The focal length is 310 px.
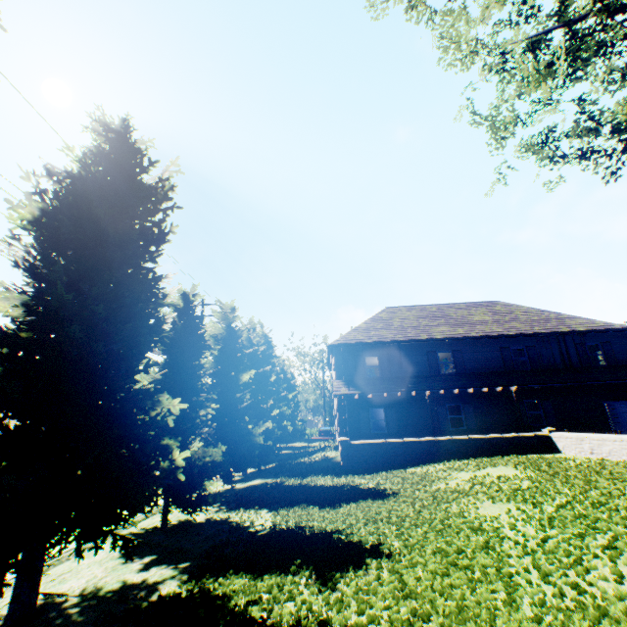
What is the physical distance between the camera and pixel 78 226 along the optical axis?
7273 millimetres

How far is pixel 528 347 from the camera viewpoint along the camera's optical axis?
21.5m

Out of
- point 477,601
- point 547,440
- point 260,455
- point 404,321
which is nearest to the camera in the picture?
point 477,601

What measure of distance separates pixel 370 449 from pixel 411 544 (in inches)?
380

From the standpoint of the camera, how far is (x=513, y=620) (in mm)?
3451

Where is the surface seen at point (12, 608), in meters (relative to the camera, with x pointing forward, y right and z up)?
(5.85, -5.62, -5.51)

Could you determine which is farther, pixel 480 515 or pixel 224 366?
pixel 224 366

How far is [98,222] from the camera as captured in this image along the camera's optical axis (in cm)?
729

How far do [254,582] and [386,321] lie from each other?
21.0 metres

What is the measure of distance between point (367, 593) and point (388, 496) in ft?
19.6

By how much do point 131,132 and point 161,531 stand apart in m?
13.0

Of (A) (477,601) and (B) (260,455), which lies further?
(B) (260,455)

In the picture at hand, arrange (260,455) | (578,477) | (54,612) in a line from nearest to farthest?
(54,612) < (578,477) < (260,455)

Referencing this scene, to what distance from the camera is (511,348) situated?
21.5m

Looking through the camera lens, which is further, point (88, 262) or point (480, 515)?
point (88, 262)

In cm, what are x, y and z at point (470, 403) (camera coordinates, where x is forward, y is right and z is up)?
(2048, 1027, -586)

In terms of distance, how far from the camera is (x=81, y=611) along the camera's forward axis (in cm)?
606

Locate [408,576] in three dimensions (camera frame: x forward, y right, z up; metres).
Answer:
(4.94, 1.49, -4.14)

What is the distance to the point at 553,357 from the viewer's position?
2122 centimetres

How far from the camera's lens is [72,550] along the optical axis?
9055 mm

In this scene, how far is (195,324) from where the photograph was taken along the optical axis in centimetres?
1257

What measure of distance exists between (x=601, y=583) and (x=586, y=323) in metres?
24.6

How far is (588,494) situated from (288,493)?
10.6 metres
